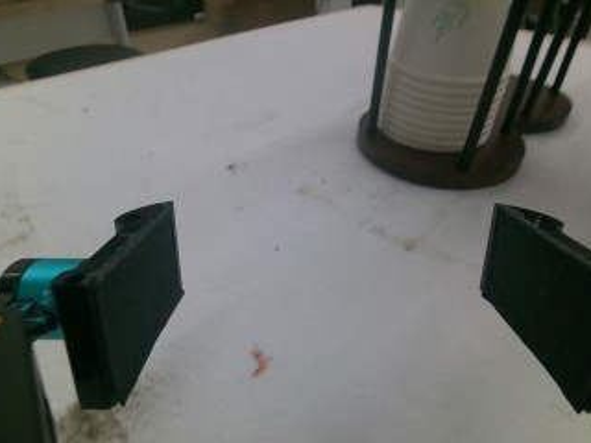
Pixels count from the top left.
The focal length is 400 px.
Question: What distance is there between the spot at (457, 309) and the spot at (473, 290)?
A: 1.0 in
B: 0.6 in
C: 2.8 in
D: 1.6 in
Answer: B: 0.6 in

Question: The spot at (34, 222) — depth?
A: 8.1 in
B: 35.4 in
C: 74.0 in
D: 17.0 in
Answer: A: 8.1 in

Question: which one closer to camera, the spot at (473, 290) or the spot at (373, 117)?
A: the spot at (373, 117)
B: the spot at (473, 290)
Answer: B: the spot at (473, 290)

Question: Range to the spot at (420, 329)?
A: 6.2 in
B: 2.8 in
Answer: A: 6.2 in

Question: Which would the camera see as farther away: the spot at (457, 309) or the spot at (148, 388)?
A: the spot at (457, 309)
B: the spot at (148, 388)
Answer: A: the spot at (457, 309)

